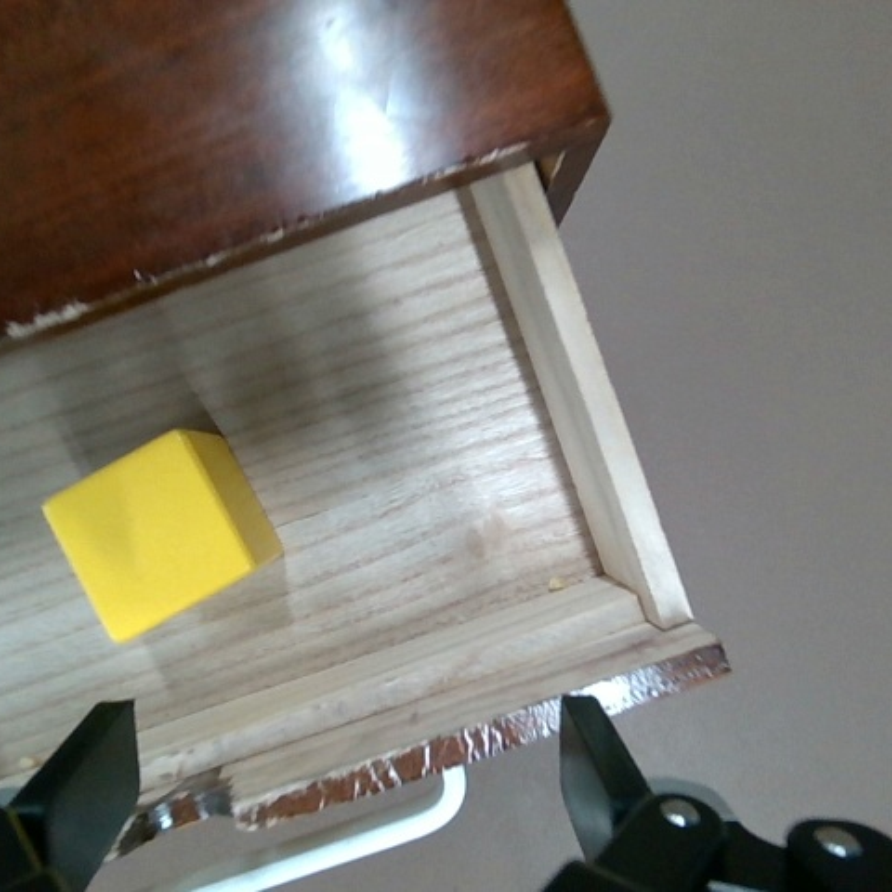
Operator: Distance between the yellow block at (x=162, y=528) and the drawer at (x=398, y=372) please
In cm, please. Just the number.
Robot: 10.0
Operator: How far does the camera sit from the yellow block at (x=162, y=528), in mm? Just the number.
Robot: 216
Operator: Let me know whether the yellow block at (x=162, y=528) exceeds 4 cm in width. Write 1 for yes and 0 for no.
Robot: 1
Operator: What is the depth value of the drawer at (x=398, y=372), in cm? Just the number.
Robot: 26.3
